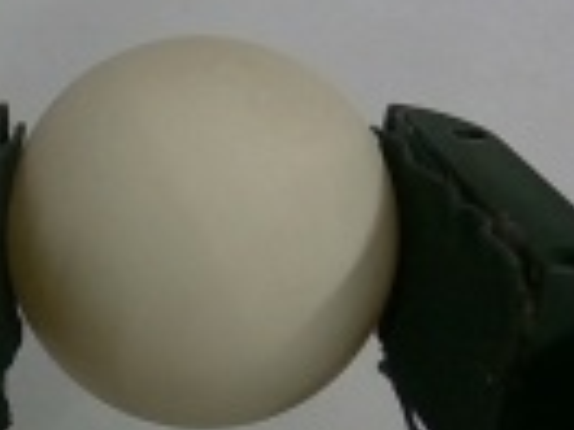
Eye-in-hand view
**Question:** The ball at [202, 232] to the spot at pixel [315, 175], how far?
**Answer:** 0.4 inches

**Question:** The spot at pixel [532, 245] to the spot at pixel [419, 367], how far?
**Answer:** 0.7 inches

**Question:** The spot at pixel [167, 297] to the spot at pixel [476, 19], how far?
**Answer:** 6.9 inches

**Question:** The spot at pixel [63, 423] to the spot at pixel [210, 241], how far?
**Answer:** 4.9 inches

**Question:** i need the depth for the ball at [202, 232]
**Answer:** 2.9 inches

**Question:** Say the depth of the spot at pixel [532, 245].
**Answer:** 2.8 inches

